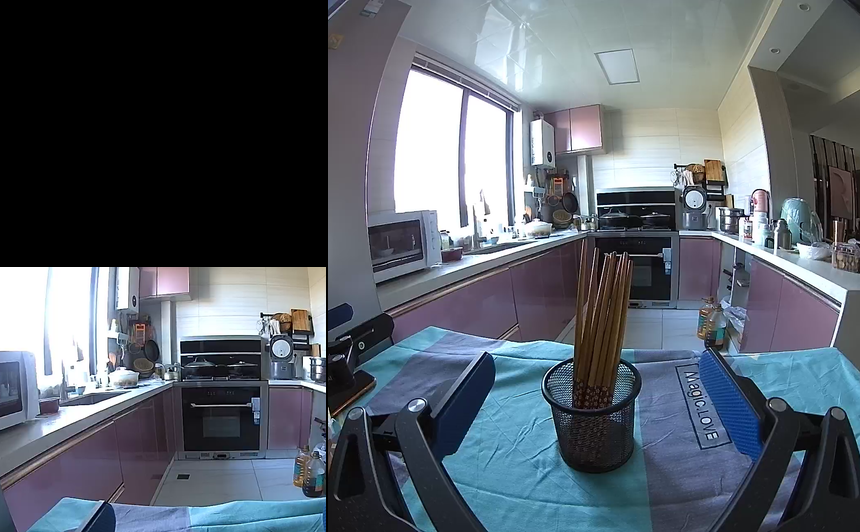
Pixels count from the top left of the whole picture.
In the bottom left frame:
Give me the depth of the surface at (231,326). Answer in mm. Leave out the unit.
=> 2763
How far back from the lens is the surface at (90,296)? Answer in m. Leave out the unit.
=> 2.266
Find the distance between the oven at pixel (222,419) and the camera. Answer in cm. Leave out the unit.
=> 239.8
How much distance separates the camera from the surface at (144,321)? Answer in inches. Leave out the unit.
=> 113.6
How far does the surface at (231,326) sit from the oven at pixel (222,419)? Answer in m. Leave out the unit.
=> 1.095
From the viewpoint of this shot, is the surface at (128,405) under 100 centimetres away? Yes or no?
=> No
